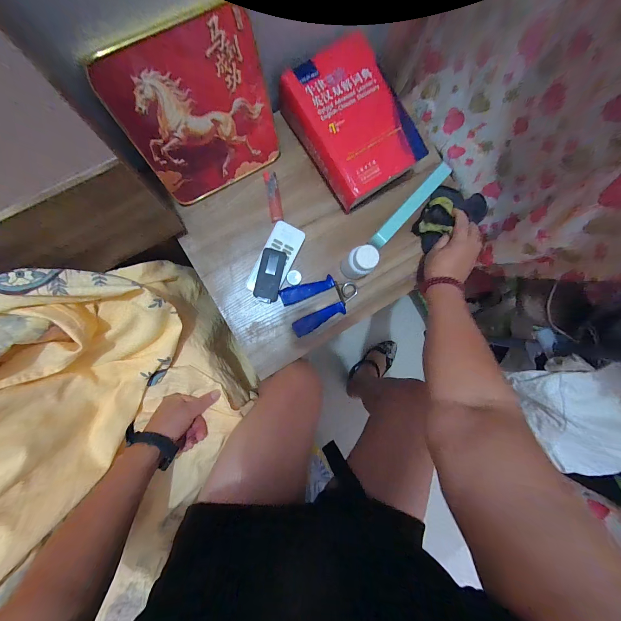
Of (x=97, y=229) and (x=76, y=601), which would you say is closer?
(x=76, y=601)

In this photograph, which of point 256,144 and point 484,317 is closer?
point 256,144

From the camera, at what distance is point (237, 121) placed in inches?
15.39

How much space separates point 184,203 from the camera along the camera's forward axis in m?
0.453

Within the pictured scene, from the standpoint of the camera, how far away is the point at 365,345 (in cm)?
96.5

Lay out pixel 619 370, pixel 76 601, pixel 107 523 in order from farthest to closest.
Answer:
pixel 619 370, pixel 107 523, pixel 76 601

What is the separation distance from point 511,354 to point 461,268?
0.597m

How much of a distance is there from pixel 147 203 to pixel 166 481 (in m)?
0.431

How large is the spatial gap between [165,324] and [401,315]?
811 mm

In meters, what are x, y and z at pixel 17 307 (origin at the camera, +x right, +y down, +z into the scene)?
(-0.342, -0.004, 0.311)

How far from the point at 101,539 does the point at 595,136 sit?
734 mm

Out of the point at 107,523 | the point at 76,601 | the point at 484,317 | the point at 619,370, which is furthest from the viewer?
the point at 484,317

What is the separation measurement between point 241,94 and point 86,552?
571mm

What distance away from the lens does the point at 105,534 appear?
0.293m

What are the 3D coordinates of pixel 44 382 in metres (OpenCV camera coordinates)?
(-0.337, 0.091, 0.337)

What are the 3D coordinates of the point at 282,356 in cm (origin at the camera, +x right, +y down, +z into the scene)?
(-4.9, 8.2, 47.2)

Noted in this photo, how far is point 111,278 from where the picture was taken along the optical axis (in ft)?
1.199

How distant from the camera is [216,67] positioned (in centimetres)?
33.0

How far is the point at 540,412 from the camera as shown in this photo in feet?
1.808

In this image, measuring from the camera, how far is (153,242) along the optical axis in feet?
1.375

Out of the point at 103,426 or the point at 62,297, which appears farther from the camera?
the point at 103,426

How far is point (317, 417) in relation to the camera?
50.8 centimetres

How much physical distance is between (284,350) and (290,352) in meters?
0.011
